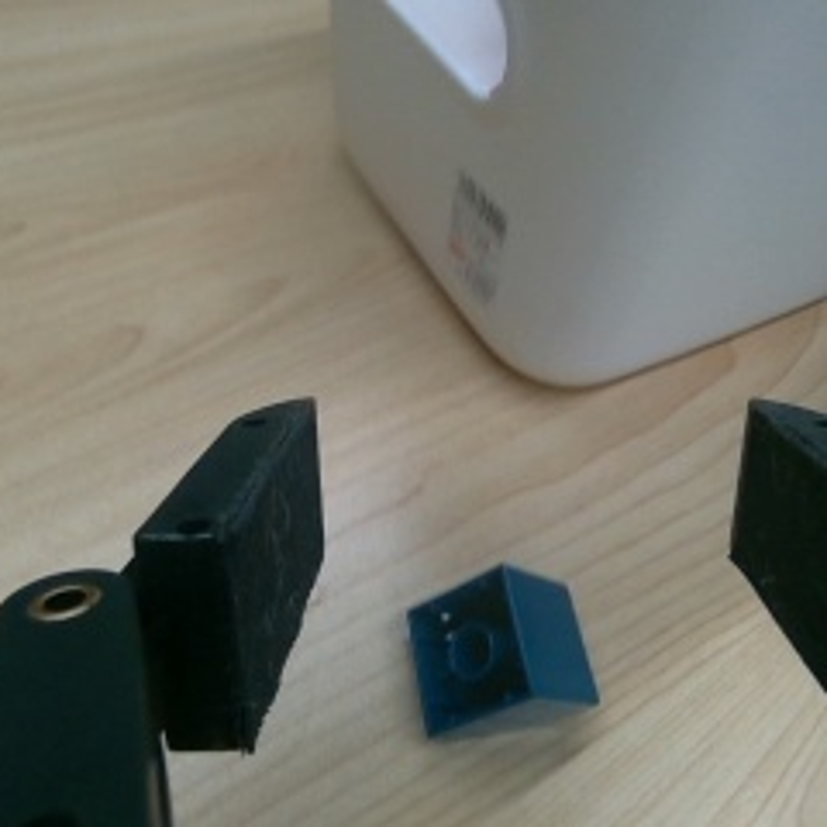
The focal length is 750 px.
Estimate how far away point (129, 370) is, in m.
0.230
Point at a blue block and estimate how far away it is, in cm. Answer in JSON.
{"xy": [501, 663], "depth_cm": 17.1}
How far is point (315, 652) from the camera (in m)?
0.189
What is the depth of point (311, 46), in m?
0.351
